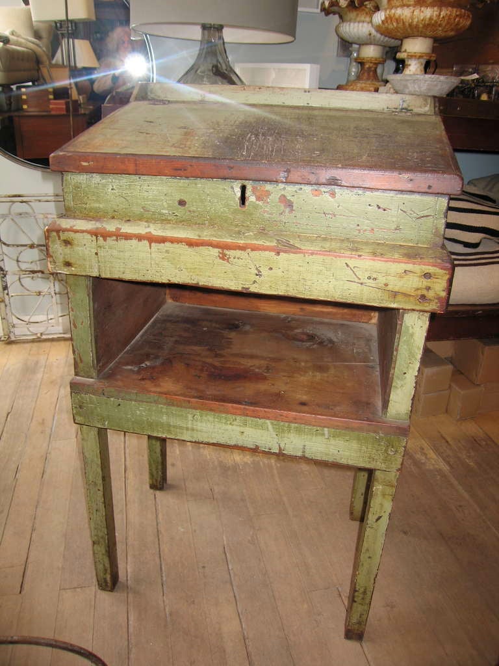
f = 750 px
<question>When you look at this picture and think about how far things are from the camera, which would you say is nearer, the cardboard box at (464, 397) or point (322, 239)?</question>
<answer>Checking the cardboard box at (464, 397) against point (322, 239), the one with less depth is point (322, 239).</answer>
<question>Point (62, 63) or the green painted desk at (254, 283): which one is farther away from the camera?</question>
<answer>Of point (62, 63) and the green painted desk at (254, 283), the camera is farther from point (62, 63).</answer>
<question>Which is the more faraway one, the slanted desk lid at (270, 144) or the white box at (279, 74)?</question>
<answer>Comparing the white box at (279, 74) and the slanted desk lid at (270, 144), the more distant object is the white box.</answer>
